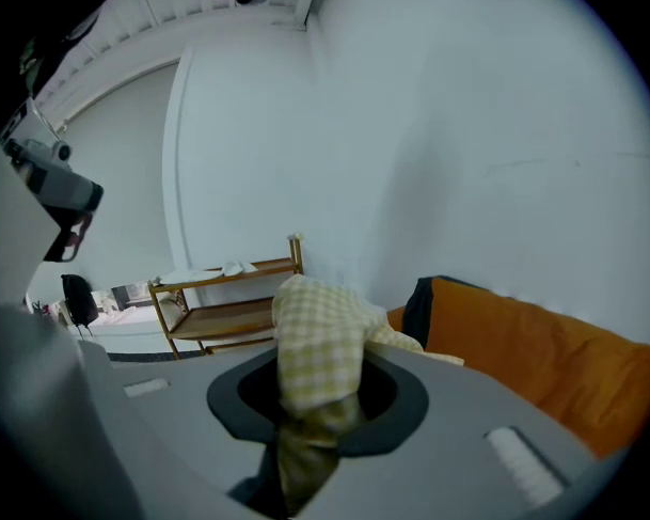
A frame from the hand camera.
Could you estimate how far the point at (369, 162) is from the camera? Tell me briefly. I'd estimate 62.9 cm.
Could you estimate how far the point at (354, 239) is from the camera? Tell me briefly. I'd estimate 90.5 cm.
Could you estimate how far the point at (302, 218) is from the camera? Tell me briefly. I'd estimate 93.4 cm.
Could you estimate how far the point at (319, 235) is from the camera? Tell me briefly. I'd estimate 97.9 cm.
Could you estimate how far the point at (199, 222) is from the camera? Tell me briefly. I'd estimate 77.2 cm.
